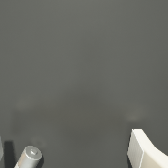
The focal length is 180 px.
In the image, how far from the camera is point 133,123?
0.135m

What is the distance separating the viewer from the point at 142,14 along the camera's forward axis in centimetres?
11.9

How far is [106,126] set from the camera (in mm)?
136

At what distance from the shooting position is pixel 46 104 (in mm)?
134

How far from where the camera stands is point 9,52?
12.7cm

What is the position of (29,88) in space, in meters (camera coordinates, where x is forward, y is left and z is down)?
(0.132, 0.041, 0.003)

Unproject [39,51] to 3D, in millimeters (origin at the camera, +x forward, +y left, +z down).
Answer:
(126, 32, -24)

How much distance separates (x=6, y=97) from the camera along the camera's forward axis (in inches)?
5.30

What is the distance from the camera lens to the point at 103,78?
0.129 meters

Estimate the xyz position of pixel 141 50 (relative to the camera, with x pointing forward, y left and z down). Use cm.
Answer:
(12.4, -3.9, -2.3)

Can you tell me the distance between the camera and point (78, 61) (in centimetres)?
12.7

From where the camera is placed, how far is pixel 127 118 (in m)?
0.134
